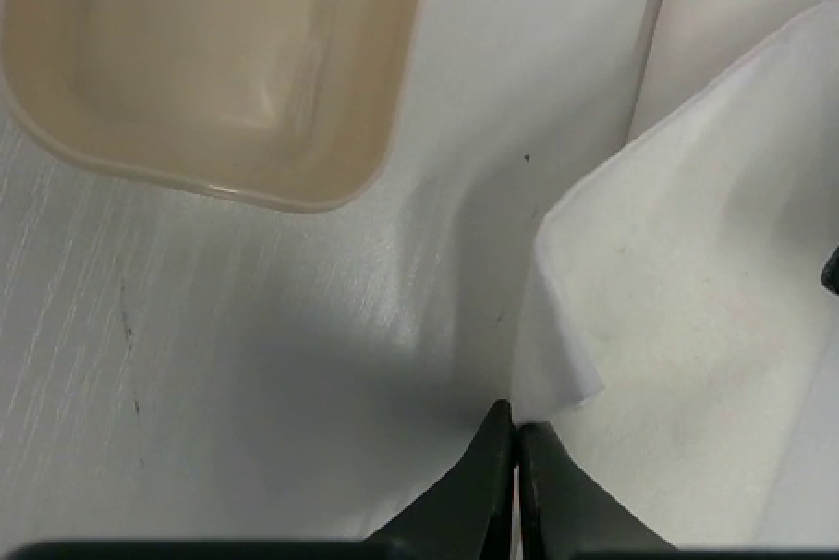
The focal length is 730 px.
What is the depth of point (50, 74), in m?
0.099
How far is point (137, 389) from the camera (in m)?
0.114
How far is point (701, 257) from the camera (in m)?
0.147
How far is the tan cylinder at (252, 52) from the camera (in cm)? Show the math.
Real span ≈ 5.8 cm
Edge pixels: (0, 52), (407, 52)
Apparent span = 407 - 0 = 407 px
Depth = focal length * real span / apparent span = 730 * 5.8 / 407 = 10.4 cm
